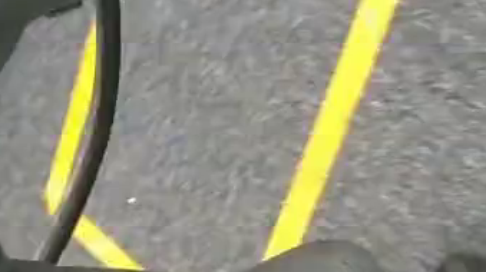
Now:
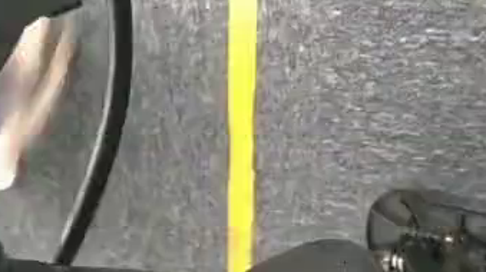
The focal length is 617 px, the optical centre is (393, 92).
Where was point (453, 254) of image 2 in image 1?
out of view
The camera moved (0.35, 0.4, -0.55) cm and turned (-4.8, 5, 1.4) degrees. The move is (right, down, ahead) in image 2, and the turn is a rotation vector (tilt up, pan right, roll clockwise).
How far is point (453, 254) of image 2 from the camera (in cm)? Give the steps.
Same point in image 1: out of view, so can't triangulate
Depth by eye ≈ 28.6 cm
